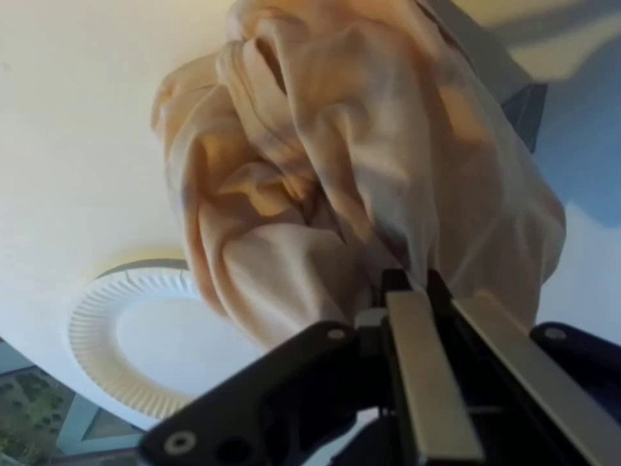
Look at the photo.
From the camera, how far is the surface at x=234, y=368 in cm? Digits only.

47.1

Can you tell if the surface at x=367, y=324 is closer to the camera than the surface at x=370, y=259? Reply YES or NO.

YES

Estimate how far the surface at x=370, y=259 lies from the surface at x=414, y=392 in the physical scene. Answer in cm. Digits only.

7.9

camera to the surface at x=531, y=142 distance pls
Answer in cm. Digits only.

29.7

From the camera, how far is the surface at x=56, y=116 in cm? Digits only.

33.6

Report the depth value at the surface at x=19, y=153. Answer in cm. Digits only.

35.8

